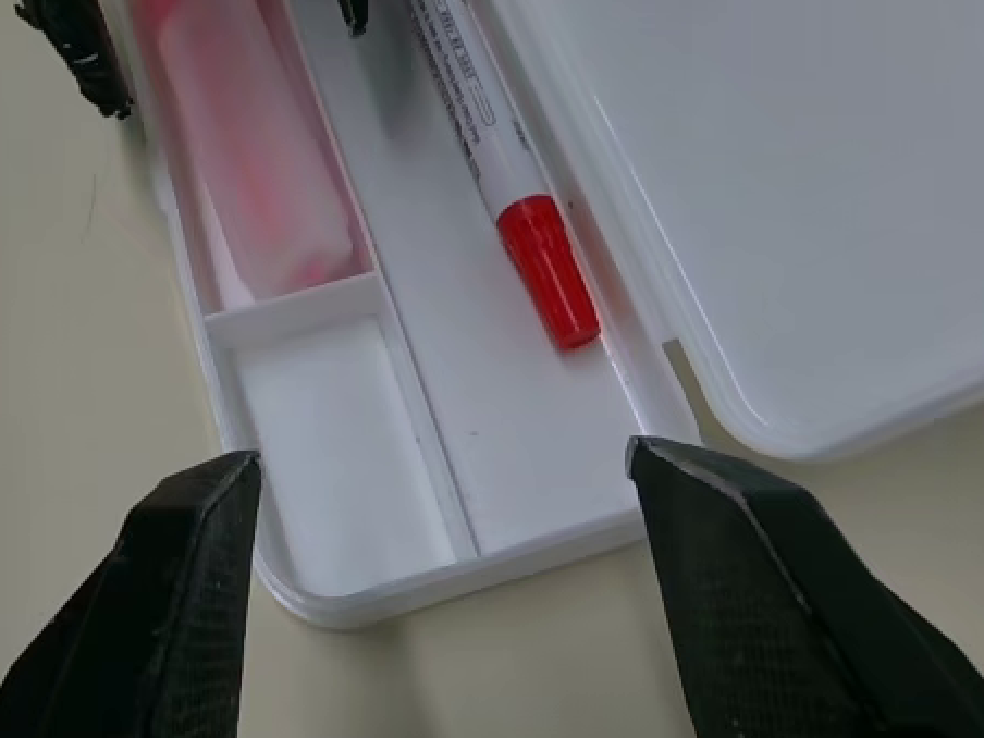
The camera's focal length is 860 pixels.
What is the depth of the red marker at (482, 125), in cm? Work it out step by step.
Actual size: about 1.4 cm
Opposite edges: (457, 136), (515, 111)
Size in the image = sqrt((515 - 457)^2 + (136 - 111)^2) = 63 px
Distance from the camera = focal length * actual size / size in the image = 860 * 1.4 / 63 = 19.1 cm
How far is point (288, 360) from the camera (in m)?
0.18
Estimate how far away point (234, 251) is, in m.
0.18
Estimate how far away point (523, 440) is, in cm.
17.3
